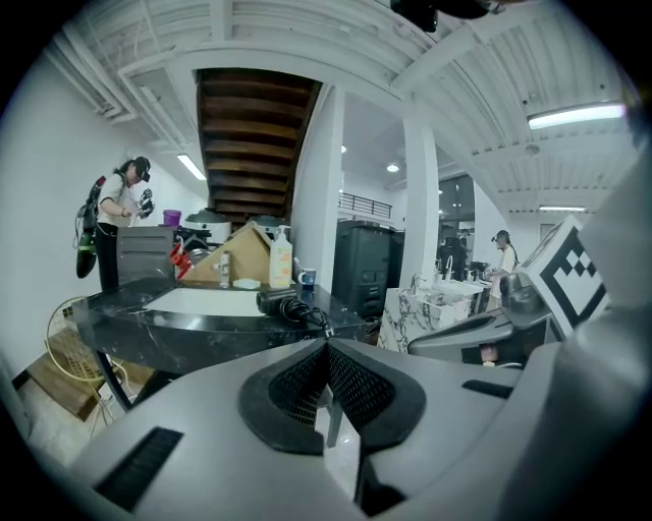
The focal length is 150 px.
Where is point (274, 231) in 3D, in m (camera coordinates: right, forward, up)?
(-0.589, 1.725, 0.353)

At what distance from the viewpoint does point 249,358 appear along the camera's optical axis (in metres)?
0.07

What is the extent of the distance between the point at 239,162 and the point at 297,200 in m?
1.02

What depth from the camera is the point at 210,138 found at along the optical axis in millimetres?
1397

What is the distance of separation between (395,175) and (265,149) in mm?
4051

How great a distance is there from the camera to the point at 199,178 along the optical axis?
291.3 centimetres

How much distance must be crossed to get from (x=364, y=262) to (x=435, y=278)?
3.227 feet

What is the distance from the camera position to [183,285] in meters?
0.59

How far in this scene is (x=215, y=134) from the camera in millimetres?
1347

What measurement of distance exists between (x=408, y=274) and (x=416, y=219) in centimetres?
53.2

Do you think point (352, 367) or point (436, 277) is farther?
point (436, 277)

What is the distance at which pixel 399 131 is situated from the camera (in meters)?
2.39

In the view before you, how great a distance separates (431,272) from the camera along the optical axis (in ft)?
4.21

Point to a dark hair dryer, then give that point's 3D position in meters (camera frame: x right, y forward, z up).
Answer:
(277, 302), at (-0.139, 0.431, -0.120)

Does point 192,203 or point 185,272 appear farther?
point 192,203

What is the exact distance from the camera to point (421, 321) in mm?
813

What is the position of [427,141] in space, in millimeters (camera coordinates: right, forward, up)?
(1032, 1149, 1215)

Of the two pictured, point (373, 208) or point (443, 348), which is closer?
point (443, 348)
